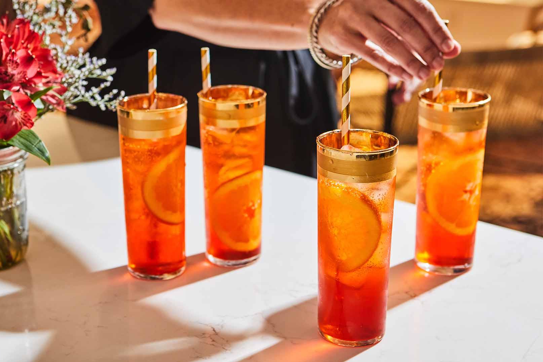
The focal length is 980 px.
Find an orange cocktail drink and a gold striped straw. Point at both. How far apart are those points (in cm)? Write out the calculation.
Orange cocktail drink: pixel (353, 233), depth ≈ 75.1 cm
Gold striped straw: pixel (346, 99), depth ≈ 75.5 cm
Gap in the image plane ≈ 10.3 cm
Depth gap = 75.5 − 75.1 = 0.4 cm
Straight-line distance = √(gap in the image plane² + depth gap²) = √(10.3² + 0.4²) = 10.3 cm
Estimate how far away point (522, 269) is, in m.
0.89
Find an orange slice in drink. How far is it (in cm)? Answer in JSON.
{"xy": [347, 227], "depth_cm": 75.0}
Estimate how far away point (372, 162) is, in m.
0.73
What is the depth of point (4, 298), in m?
0.86
